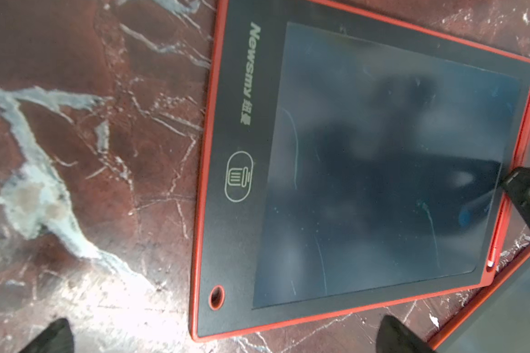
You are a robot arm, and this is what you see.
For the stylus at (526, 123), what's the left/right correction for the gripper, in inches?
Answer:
right by 8
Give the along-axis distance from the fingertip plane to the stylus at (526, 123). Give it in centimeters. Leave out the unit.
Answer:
12
